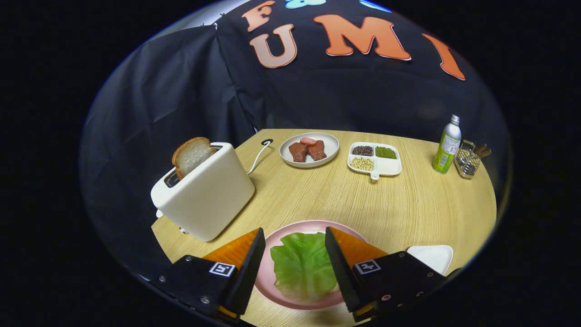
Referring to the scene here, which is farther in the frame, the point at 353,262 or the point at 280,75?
the point at 280,75

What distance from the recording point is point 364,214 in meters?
0.273

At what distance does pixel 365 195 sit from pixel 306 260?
20.9 cm

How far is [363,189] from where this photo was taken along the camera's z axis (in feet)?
1.087

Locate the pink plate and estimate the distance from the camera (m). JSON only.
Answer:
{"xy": [267, 270], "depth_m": 0.195}

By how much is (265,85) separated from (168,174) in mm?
834

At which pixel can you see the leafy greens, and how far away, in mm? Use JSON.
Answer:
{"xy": [302, 263], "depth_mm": 197}

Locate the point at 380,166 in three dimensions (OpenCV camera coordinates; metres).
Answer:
(0.233, -0.009, 0.362)

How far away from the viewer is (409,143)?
44.2cm

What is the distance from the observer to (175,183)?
0.690 feet

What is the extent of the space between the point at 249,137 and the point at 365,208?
0.981 m

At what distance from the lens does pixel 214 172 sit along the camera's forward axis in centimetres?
25.4

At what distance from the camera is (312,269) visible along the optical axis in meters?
0.186

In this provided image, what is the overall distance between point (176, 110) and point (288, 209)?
0.889 meters

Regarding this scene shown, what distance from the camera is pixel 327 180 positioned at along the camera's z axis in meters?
0.384

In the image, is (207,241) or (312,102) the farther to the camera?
(312,102)

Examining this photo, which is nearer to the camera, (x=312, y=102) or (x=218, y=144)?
(x=218, y=144)

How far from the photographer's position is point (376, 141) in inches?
19.58

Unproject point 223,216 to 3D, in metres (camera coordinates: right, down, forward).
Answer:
(-0.160, 0.121, 0.290)
